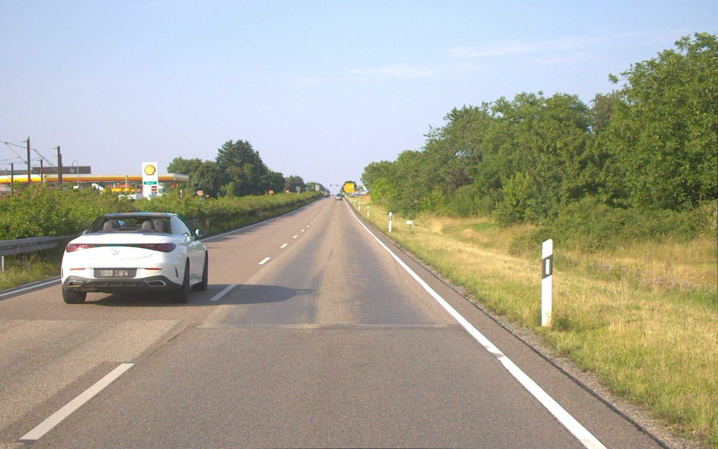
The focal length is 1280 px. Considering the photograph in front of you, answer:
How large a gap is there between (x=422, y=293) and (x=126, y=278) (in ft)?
20.3

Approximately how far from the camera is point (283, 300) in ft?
67.1

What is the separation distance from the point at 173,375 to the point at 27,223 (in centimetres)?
1822

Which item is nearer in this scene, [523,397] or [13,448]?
[13,448]

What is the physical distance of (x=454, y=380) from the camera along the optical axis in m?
11.3

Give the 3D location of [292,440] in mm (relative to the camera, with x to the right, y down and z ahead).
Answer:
(-411, 1420, 8290)

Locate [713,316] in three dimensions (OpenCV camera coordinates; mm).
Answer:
(5381, 1445, 19337)

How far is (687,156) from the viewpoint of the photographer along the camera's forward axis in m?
64.5

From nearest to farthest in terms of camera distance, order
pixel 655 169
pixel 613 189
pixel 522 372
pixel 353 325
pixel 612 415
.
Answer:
pixel 612 415 → pixel 522 372 → pixel 353 325 → pixel 613 189 → pixel 655 169

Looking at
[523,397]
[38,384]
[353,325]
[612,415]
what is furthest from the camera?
[353,325]

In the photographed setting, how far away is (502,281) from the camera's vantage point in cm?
2501

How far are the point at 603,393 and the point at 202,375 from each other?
3.53 m

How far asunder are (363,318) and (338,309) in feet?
4.83

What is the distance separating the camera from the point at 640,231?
165 ft

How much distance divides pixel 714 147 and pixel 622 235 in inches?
550

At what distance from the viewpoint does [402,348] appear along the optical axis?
1358cm

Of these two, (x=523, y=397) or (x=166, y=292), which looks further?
(x=166, y=292)

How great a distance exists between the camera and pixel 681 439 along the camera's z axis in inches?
344

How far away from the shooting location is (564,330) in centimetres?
1578

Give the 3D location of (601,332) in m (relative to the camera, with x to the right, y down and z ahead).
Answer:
(3.15, 1.43, 16.44)

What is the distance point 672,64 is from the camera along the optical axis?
67771 mm

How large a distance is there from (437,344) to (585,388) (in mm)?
3303
